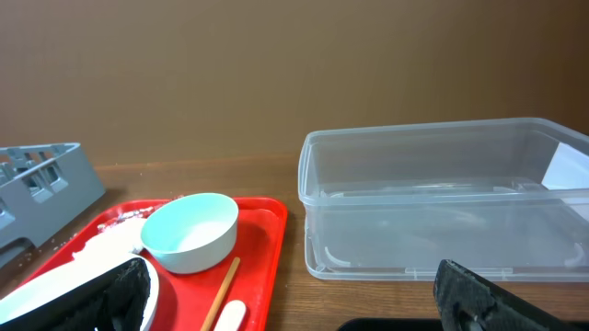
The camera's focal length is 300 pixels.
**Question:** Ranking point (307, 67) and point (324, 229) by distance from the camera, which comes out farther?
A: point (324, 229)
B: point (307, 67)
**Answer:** B

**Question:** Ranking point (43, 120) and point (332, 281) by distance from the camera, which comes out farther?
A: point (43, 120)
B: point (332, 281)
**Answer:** A

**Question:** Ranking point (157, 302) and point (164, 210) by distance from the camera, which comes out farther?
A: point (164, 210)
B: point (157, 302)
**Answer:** A

